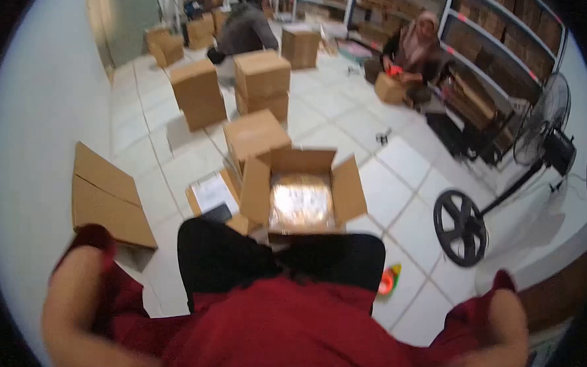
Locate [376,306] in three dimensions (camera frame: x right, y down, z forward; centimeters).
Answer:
(30.8, 46.0, 61.3)

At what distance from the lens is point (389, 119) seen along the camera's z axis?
1211 mm

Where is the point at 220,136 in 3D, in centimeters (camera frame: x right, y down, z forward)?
(-36.4, -23.1, 94.8)

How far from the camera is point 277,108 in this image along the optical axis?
952 millimetres

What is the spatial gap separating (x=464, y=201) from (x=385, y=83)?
3.199 ft

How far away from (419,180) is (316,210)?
2.094ft

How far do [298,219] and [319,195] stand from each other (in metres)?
0.12

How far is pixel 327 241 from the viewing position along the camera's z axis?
0.59 metres

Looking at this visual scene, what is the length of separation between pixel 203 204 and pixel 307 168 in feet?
3.04

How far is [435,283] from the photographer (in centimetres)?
65.8

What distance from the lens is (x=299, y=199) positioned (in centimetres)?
66.8

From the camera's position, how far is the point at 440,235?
0.75m

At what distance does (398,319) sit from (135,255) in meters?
1.07

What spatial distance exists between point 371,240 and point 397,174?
0.50 m

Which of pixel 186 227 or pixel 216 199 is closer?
pixel 186 227

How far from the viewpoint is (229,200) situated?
2.615 ft

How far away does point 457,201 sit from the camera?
844 millimetres

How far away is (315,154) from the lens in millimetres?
1573

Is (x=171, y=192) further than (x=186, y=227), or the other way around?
(x=171, y=192)

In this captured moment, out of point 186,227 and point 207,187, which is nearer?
point 186,227

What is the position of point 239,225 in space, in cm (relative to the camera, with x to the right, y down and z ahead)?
(-20.2, 15.8, 73.2)
